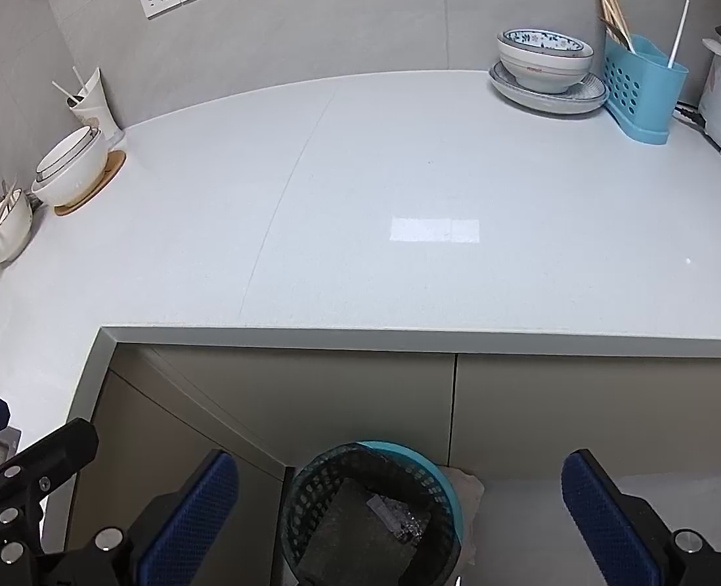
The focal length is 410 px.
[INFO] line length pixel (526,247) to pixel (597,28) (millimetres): 501
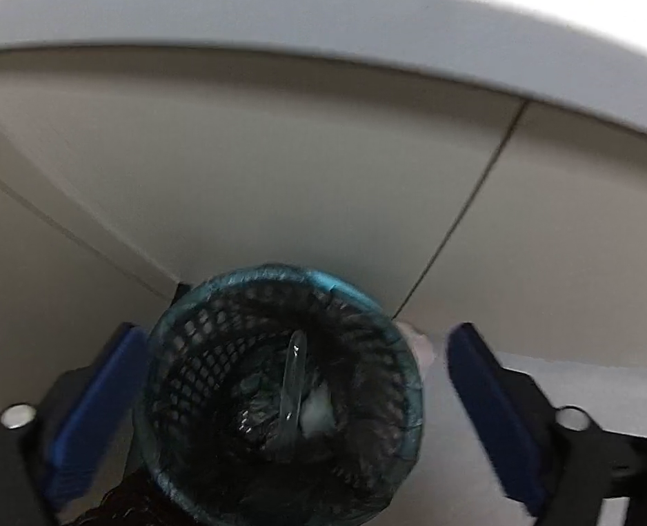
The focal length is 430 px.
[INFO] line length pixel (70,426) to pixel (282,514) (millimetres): 371
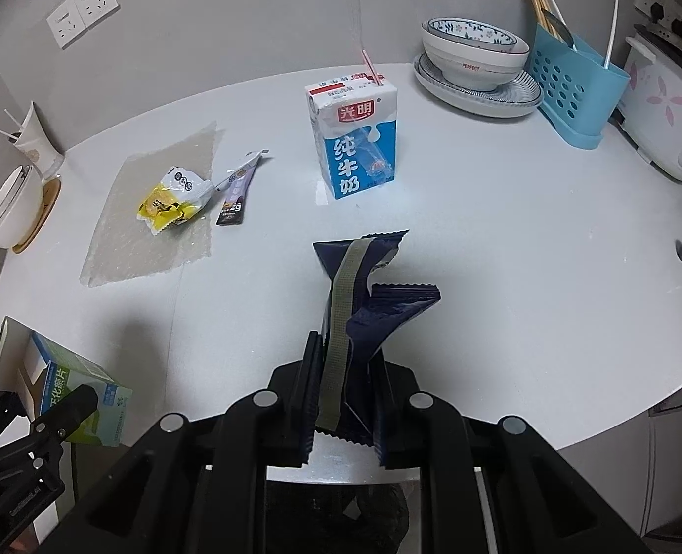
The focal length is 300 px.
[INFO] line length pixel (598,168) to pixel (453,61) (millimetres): 239
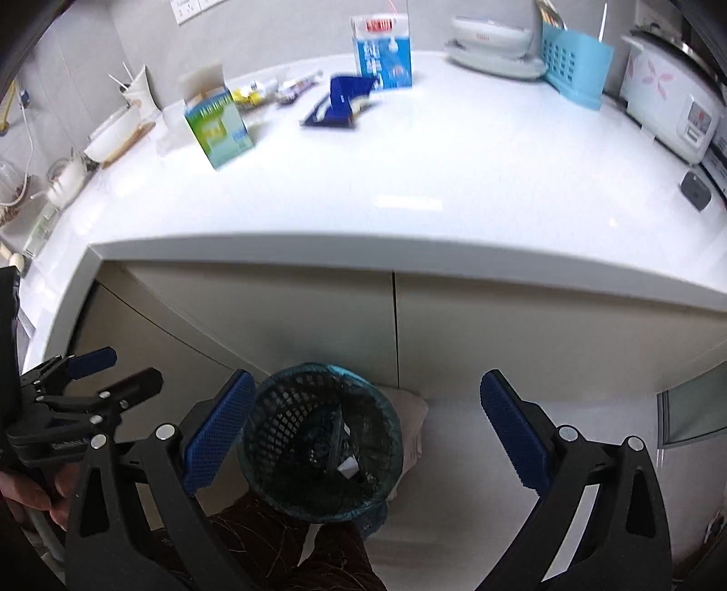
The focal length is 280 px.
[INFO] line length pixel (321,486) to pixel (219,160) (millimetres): 564
